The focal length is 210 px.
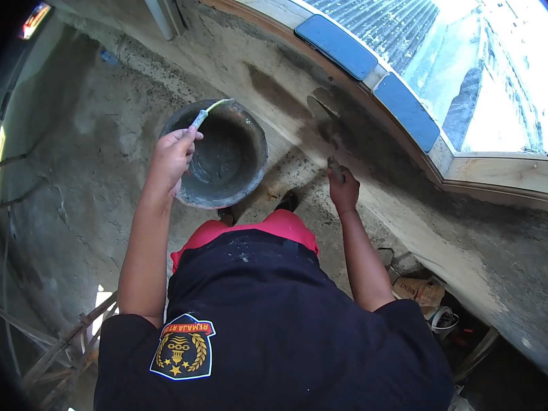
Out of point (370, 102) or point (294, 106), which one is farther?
point (294, 106)

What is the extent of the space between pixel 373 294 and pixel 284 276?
22.1 centimetres

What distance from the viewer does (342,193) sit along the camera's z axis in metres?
0.534

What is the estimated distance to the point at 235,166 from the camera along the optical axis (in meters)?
0.681

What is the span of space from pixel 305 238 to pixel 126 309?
19.11 inches

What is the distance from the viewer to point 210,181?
0.687 metres

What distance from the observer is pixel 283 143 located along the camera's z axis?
4.077 ft

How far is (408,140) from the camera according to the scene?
1.082ft

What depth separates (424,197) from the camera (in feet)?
1.587

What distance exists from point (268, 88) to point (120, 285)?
682 millimetres

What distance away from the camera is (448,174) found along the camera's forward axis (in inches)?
13.10

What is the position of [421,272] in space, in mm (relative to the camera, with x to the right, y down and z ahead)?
(1327, 610, 1499)

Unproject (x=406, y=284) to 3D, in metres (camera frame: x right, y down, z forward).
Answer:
(1.093, 0.660, 1.417)

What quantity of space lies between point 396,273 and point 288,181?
3.973ft

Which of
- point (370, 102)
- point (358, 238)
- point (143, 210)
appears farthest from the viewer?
point (358, 238)

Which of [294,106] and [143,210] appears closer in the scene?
[143,210]

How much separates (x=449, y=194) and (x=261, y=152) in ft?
1.573

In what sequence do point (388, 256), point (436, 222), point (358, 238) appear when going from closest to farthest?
point (358, 238) → point (436, 222) → point (388, 256)

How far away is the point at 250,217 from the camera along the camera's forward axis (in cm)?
136.1

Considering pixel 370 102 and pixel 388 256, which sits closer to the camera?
pixel 370 102

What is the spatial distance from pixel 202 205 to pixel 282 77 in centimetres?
39.6

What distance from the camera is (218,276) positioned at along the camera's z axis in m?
0.285

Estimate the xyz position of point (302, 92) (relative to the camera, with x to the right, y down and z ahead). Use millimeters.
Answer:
(72, -301, 504)
